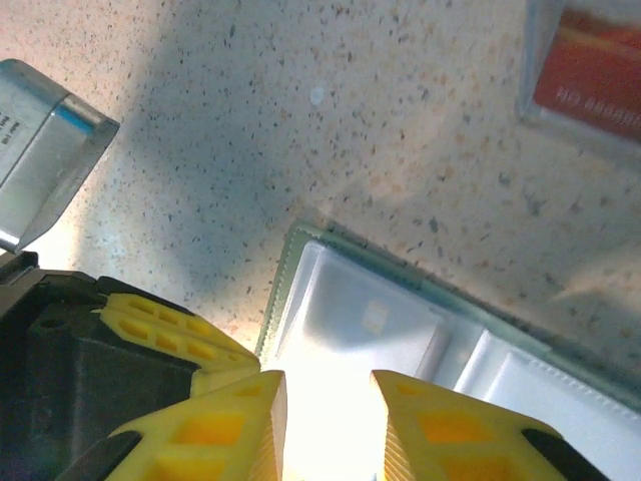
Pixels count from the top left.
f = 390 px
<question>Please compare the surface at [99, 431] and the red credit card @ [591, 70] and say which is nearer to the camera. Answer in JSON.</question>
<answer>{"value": "red credit card @ [591, 70]"}</answer>
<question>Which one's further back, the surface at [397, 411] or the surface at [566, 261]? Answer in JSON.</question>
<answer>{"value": "surface at [566, 261]"}</answer>
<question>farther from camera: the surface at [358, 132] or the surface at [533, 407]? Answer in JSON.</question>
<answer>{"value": "surface at [358, 132]"}</answer>
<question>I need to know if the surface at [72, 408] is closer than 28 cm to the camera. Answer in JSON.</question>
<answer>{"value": true}</answer>
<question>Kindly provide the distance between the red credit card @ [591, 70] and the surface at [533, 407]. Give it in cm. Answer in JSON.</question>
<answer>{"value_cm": 9.2}</answer>
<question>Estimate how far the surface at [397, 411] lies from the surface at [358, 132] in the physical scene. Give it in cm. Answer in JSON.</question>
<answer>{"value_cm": 10.9}</answer>
